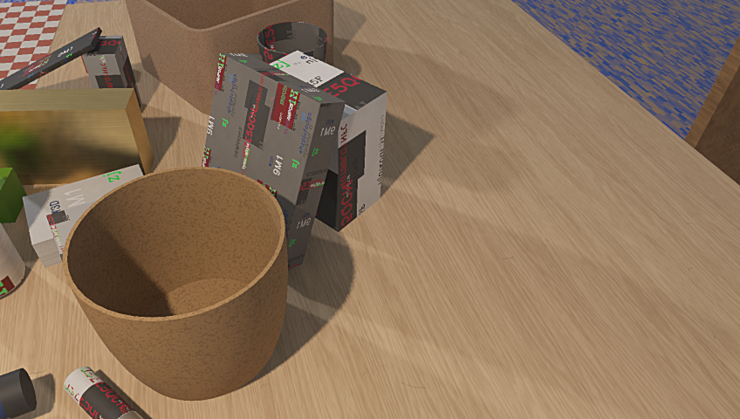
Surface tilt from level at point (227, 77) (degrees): 68
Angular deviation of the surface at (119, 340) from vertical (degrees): 1
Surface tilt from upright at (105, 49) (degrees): 90
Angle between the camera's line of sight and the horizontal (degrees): 43
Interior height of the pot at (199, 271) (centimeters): 11.2
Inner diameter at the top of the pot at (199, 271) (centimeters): 13.3
